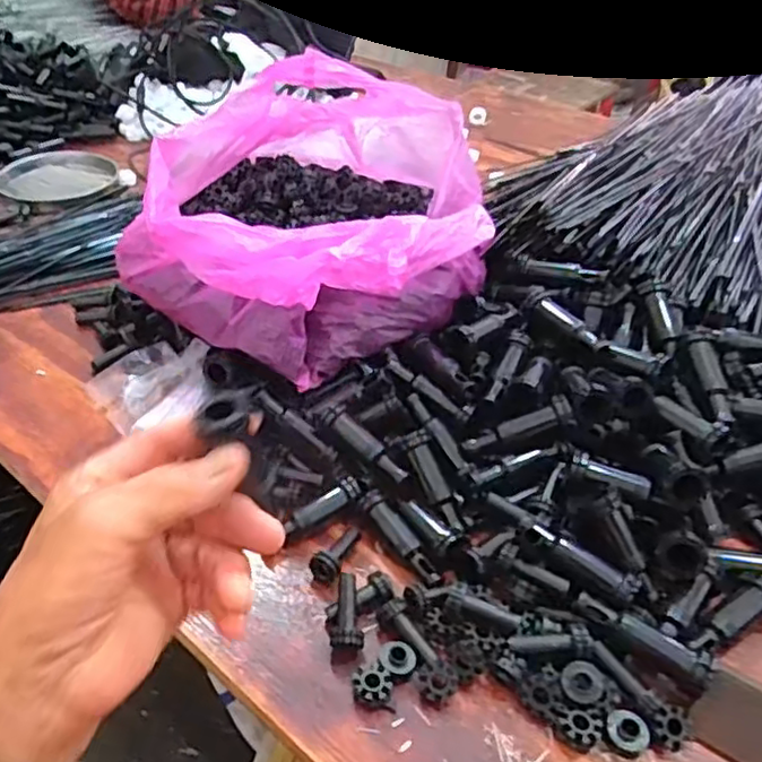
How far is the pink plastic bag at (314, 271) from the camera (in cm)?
54.2
